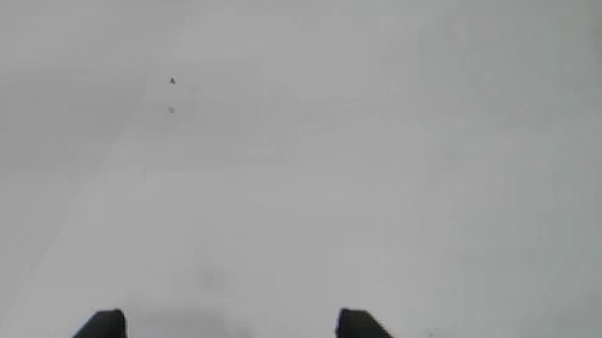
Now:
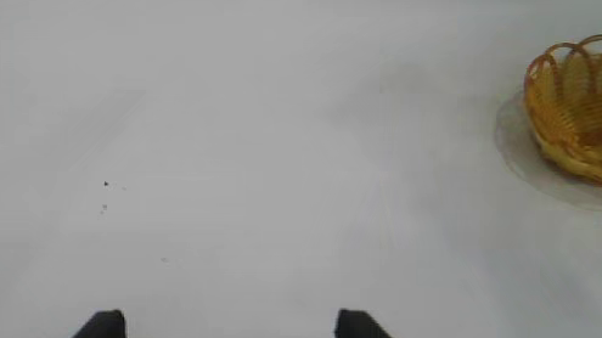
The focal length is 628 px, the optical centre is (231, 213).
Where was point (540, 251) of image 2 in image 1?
out of view
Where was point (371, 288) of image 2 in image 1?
[452, 223]
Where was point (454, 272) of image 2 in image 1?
[549, 210]
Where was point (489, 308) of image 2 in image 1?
[580, 254]
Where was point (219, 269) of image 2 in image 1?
[290, 190]
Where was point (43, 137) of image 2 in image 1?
[99, 13]
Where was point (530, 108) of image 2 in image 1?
out of view
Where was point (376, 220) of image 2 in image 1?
[470, 139]
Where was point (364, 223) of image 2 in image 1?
[456, 142]
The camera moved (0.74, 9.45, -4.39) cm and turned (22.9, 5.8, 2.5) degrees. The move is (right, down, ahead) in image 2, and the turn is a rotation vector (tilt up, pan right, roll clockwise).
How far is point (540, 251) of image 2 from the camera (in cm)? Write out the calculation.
Same point in image 1: out of view, so can't triangulate
Depth by eye ≈ 39.1 cm
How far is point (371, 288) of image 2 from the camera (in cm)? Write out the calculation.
Same point in image 1: (452, 223)
Lens distortion: small
With the camera's turn undone = (452, 223) rotated by (-22.9, -5.8, -2.5) degrees = (404, 476)
Parallax in y = 476 - 288 = 188 px
Pixels from centre = 476 - 213 = 263 px
Depth = (focal length * move down - pixels from centre * move ahead) / parallax = (628 * 9.45 - 263 * (-4.39)) / 188 = (5934.6 - (-1154.57)) / 188 = 7089.17 / 188 = 37.7 cm
